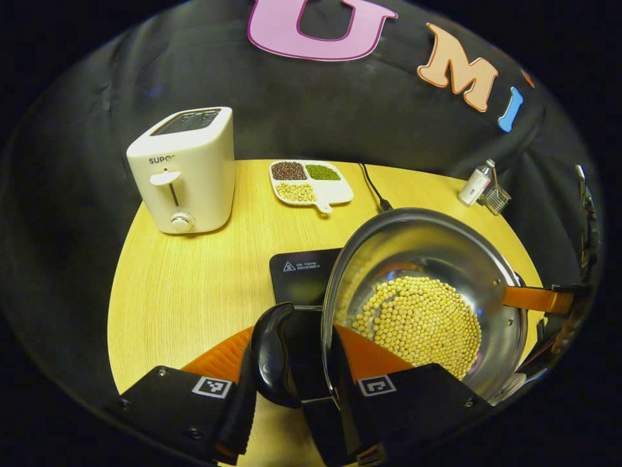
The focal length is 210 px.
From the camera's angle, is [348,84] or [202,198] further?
[348,84]

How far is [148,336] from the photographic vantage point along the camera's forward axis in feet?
0.493

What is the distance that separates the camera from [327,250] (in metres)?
0.241

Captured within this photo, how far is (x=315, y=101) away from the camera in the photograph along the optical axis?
350 millimetres

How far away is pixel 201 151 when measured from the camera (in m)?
0.174

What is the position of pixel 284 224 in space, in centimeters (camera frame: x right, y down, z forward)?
(-4.0, -1.5, 31.1)

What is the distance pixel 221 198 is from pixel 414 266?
0.843 feet

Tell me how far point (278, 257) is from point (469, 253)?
233mm

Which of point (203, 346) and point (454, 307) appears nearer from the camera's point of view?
point (203, 346)

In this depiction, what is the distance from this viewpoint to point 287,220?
1.046 ft

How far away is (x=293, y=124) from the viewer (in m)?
0.395

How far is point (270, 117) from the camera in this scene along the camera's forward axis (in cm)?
36.9

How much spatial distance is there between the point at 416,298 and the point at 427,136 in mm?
507

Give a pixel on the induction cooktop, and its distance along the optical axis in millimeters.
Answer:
(304, 275), 213 millimeters

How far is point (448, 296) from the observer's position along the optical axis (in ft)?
0.688

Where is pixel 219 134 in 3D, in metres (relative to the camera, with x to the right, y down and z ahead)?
(-0.097, -0.125, 0.187)

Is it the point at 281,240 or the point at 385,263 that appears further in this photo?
the point at 281,240

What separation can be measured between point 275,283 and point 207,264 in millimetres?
104
